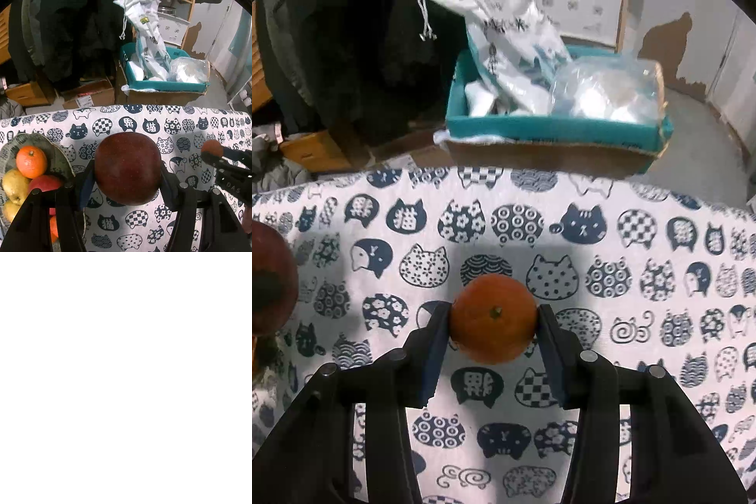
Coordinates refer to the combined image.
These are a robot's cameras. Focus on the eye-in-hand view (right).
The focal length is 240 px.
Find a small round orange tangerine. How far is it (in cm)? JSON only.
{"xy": [494, 324], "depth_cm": 9.7}
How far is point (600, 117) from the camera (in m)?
0.287
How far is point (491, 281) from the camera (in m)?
0.111
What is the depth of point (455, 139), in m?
0.314
